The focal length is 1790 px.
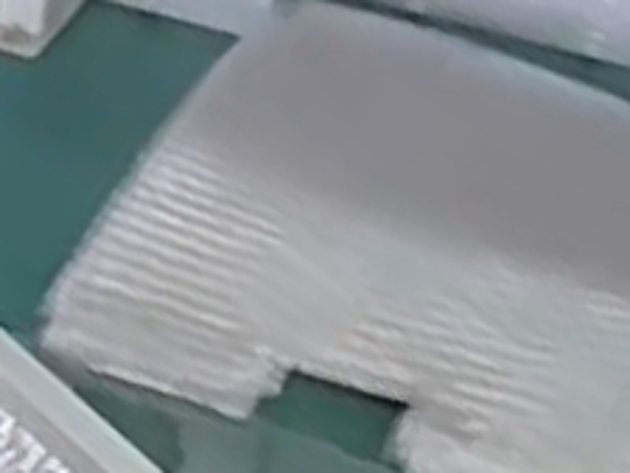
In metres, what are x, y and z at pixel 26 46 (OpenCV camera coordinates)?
(-0.168, -0.111, 1.035)

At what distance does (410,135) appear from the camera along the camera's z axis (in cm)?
89.0

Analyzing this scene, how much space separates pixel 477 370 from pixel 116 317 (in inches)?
6.53

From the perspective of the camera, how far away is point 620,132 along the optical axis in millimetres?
885

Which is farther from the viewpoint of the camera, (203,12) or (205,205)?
(203,12)

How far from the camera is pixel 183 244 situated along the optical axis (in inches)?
33.60

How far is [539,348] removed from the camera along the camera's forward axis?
83.2 centimetres

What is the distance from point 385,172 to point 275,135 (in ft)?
0.190

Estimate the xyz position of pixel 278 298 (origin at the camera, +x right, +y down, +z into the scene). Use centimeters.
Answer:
(-1.7, 2.9, 84.3)

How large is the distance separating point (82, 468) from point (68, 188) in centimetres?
66.0

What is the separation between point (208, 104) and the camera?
914 mm

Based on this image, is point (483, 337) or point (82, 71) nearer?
point (483, 337)

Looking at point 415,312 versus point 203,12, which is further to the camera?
point 203,12

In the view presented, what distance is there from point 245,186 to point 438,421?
155mm

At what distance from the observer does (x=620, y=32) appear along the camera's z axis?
42.69 inches

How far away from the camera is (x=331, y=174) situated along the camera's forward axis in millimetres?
884

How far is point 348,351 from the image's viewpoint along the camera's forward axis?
2.728 feet

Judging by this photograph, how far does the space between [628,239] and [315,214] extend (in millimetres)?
148

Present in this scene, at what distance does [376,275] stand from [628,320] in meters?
0.116

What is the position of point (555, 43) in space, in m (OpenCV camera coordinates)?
(0.144, -0.116, 1.098)

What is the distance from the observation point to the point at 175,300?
2.739ft
